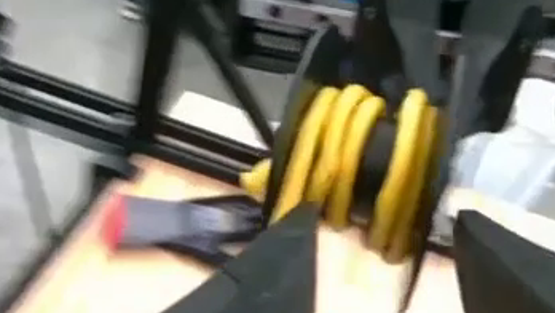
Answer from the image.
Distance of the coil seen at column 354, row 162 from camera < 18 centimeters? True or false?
True
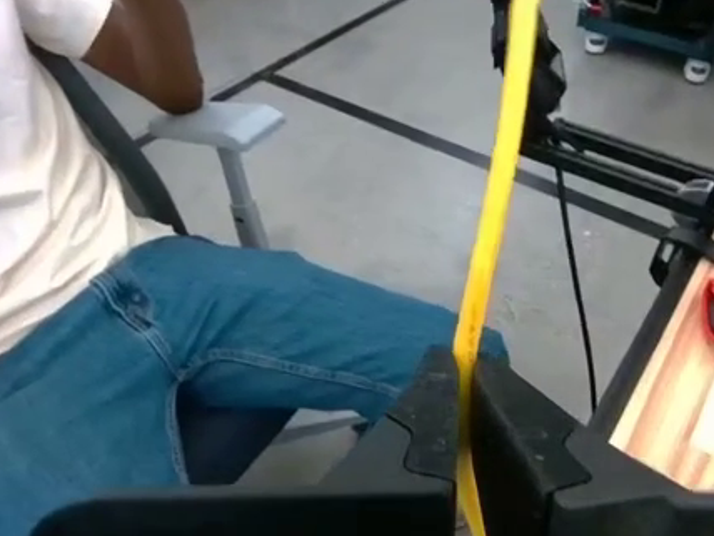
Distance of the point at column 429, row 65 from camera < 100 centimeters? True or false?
False
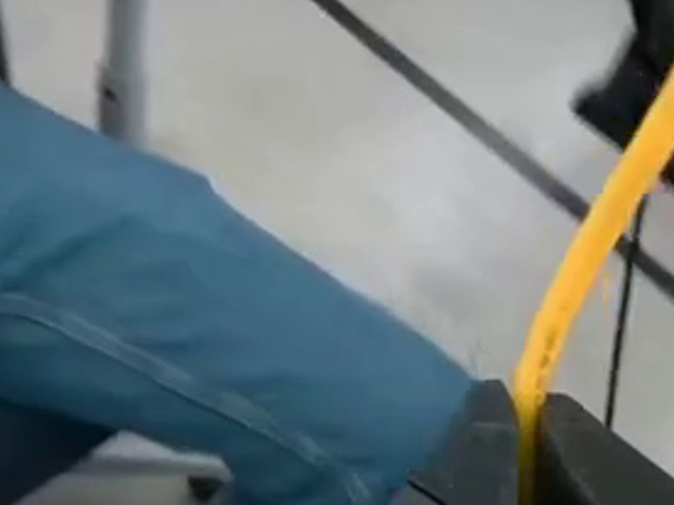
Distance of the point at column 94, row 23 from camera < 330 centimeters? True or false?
True
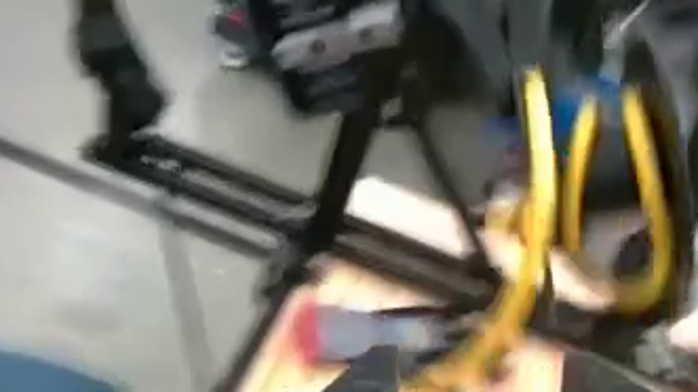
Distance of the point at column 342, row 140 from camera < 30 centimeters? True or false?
False
